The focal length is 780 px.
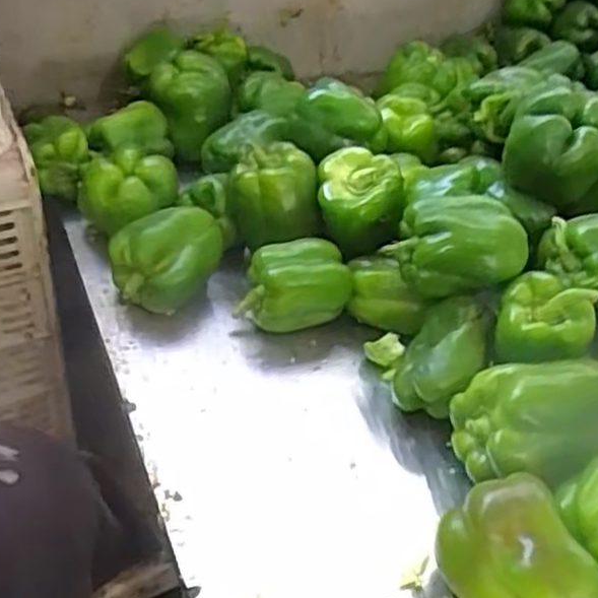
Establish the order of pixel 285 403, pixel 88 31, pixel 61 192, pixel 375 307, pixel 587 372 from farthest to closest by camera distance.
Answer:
pixel 88 31
pixel 61 192
pixel 375 307
pixel 285 403
pixel 587 372

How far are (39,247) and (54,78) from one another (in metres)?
0.318

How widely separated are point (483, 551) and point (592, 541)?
74 millimetres

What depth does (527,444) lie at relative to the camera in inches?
22.32

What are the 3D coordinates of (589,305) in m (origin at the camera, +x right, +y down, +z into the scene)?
(0.234, 0.005, 0.630)

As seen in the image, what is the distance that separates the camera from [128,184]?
0.754 meters

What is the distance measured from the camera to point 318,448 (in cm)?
62.2

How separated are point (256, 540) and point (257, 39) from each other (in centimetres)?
71.5

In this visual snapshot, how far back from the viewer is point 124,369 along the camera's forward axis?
2.210 feet

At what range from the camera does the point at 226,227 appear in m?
0.779

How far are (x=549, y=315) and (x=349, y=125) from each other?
0.284 metres

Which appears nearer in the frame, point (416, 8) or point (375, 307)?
point (375, 307)

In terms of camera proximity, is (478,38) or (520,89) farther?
(478,38)

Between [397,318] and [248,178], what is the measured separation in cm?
19.1

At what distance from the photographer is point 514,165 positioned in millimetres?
764

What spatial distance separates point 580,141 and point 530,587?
0.421 meters

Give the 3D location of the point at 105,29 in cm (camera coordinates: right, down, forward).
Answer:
(-27.2, -37.8, 108.8)

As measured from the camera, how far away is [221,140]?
83.2 cm

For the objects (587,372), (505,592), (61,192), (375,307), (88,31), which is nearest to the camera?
(505,592)

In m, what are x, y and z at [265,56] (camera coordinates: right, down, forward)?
(-0.044, -0.317, 1.012)

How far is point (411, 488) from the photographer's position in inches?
24.16

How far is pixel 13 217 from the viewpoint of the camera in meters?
0.733

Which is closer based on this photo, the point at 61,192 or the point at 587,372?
the point at 587,372
